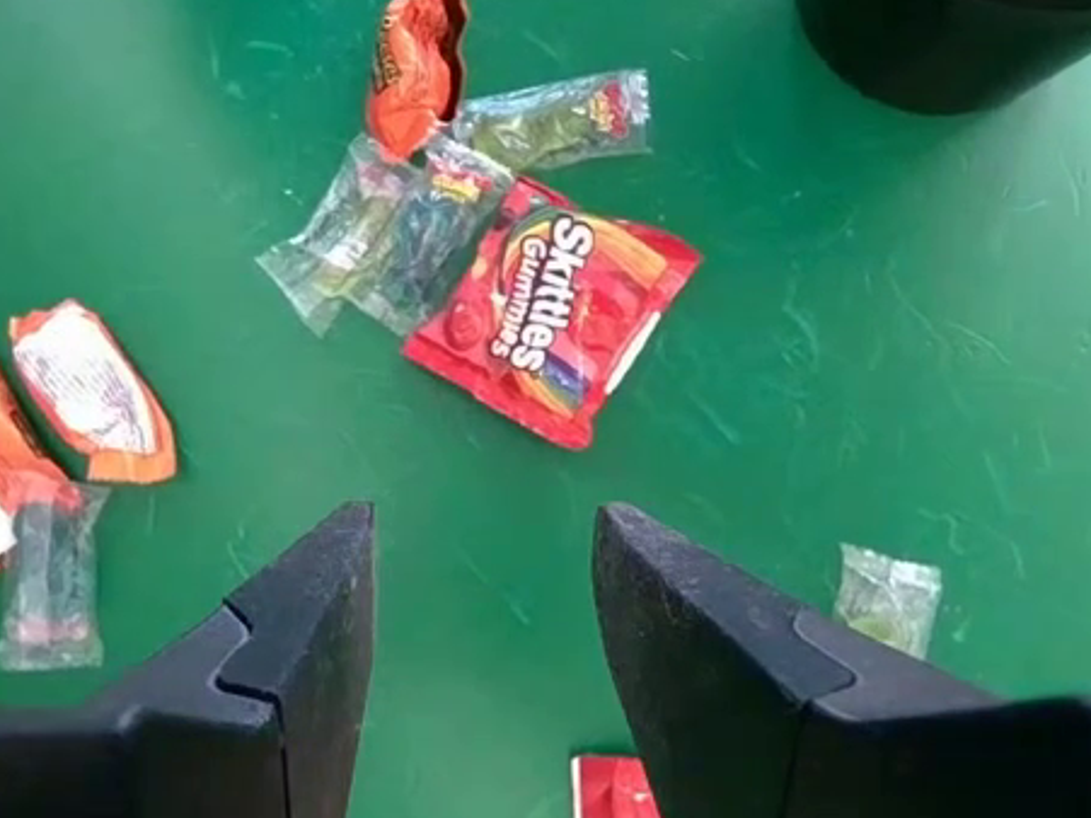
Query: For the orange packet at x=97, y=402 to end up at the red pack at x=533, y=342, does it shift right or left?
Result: right
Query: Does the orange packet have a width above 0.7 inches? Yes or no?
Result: yes
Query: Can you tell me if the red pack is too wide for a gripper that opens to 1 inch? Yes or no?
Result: yes
